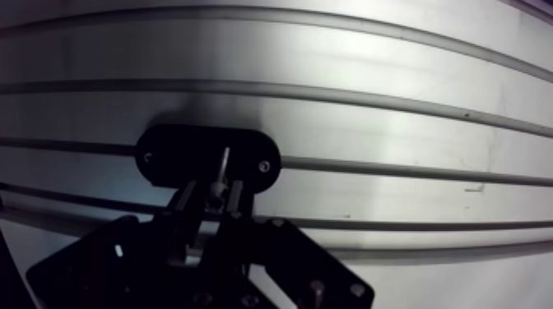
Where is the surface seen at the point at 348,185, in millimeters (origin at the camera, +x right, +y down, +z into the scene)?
(55, 16, 229)

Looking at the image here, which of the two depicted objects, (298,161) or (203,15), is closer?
(203,15)

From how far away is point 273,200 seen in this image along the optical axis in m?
0.234

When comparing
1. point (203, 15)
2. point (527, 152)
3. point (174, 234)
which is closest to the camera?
point (174, 234)

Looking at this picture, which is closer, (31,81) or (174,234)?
(174,234)

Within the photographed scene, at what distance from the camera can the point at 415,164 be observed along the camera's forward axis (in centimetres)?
22.2

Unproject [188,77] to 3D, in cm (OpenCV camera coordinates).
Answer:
(-5.7, -5.7, 19.9)

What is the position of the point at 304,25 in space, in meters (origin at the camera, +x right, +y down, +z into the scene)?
(0.020, -0.088, 0.186)

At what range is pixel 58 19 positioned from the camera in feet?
0.595

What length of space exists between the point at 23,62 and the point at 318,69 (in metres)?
0.237

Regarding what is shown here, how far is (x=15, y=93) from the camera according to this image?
201 millimetres

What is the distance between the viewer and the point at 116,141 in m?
0.217

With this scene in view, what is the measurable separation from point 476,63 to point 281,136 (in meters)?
0.158

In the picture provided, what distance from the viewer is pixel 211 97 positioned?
20.5cm

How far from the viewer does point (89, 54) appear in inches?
7.52

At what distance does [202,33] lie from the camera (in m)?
0.189

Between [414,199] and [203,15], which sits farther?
[414,199]

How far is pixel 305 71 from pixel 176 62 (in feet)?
0.281

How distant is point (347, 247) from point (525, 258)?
0.218 m

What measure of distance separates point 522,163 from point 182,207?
0.280 meters

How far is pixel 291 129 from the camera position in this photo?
21.3cm

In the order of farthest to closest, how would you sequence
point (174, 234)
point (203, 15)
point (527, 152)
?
1. point (527, 152)
2. point (203, 15)
3. point (174, 234)

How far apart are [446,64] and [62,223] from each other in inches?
13.69
